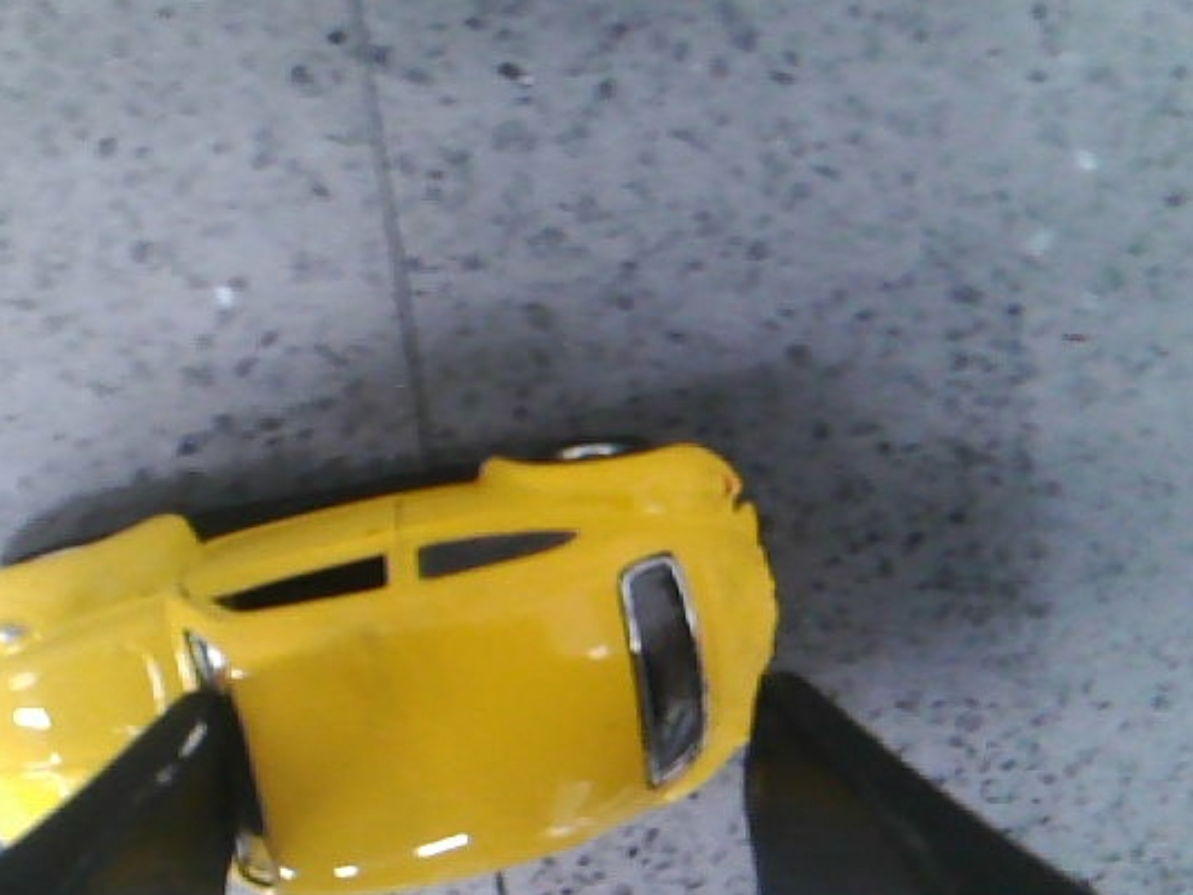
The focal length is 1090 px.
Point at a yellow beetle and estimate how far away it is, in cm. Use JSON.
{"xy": [479, 671], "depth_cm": 11.1}
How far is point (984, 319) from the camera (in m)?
0.15
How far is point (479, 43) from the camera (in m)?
0.14
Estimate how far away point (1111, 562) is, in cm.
16.2
